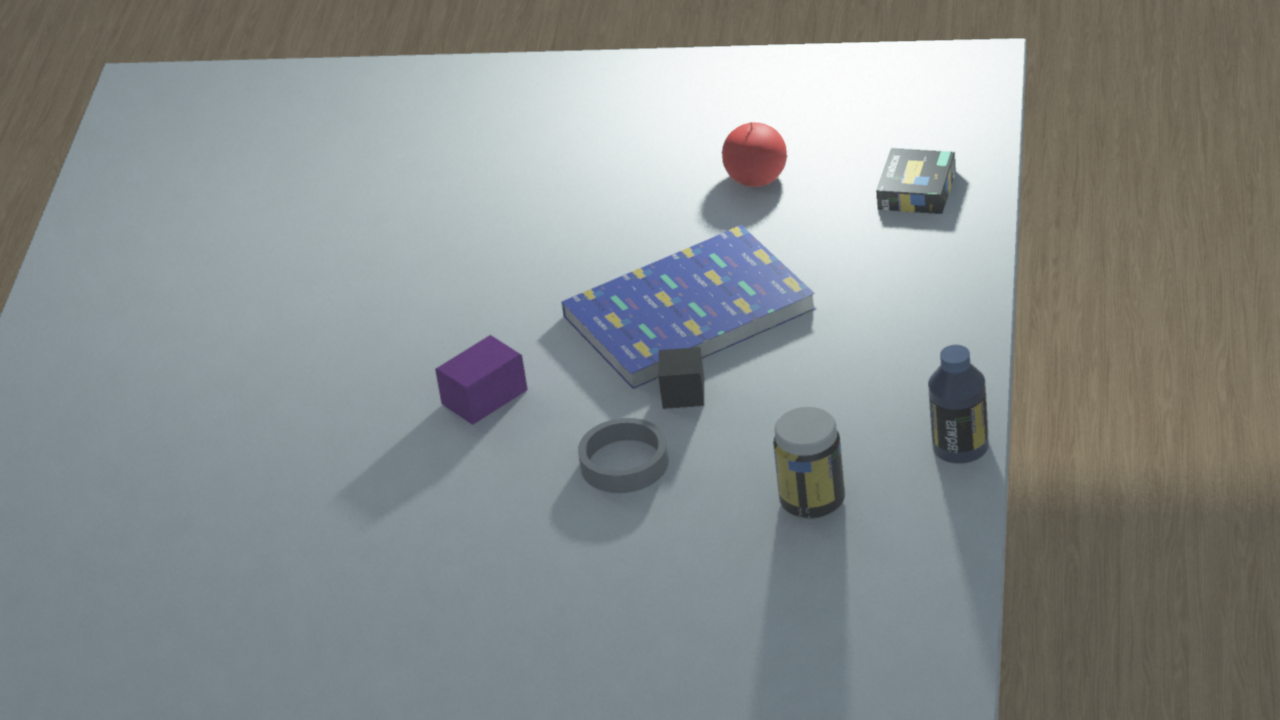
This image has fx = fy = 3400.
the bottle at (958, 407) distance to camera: 3.4 meters.
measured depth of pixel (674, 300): 3.7 meters.
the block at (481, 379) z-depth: 3.6 meters.
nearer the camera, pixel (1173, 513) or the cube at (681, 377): The cube at (681, 377).
